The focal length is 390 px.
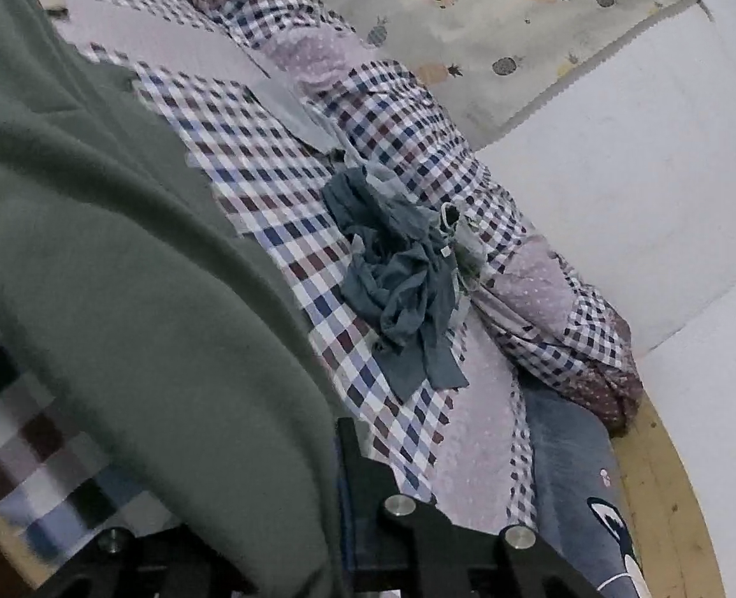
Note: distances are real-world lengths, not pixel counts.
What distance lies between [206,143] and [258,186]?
89 millimetres

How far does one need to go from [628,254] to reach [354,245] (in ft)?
4.087

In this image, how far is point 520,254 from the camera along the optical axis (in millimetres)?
984

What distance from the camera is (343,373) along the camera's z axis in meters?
0.417

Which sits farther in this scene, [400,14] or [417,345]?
[400,14]

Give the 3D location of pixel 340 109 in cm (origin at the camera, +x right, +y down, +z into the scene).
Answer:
(-5.6, -48.1, 90.7)

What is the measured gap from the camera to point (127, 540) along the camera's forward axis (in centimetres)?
5.4

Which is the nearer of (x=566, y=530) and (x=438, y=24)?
(x=566, y=530)

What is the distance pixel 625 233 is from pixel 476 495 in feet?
4.018

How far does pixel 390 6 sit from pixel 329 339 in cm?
142.6

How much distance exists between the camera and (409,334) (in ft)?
1.739

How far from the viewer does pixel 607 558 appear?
474 millimetres

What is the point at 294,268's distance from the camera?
433 millimetres

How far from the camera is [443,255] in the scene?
69.9 centimetres

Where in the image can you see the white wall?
(671, 192)

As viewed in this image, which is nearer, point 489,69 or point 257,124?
point 257,124

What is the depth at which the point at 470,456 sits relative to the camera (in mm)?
572

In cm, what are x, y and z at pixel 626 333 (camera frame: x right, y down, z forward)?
(90.4, 9.9, 114.1)
